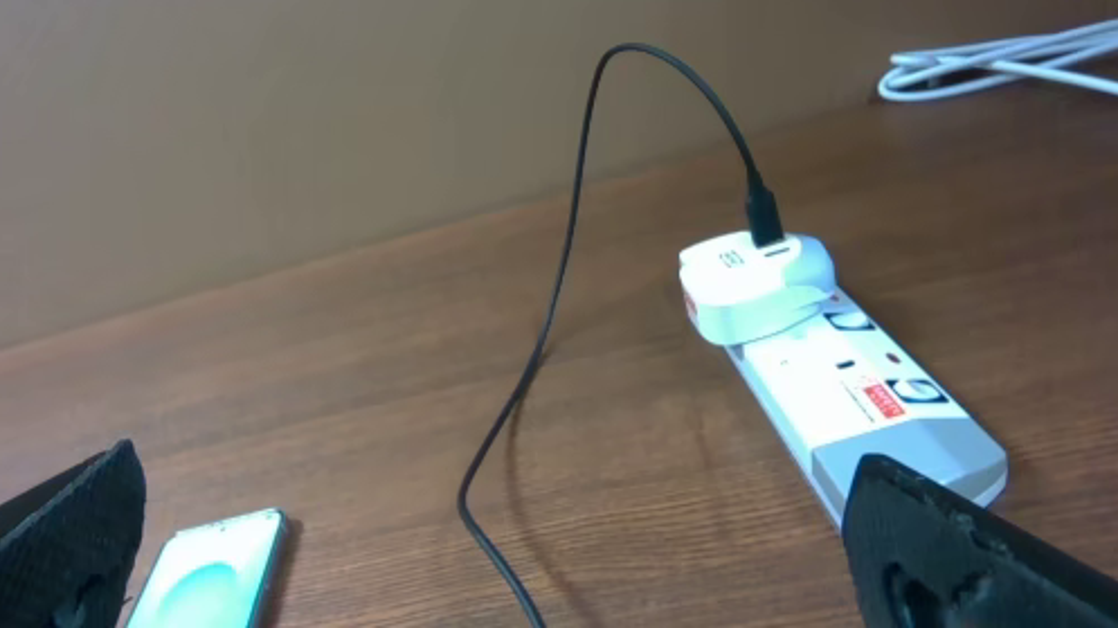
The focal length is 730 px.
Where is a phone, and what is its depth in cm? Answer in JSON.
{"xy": [210, 581], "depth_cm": 34.0}
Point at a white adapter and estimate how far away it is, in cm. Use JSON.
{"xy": [759, 289], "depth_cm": 33.5}
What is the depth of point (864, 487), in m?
0.090
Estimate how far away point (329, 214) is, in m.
0.636
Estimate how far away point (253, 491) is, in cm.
39.7
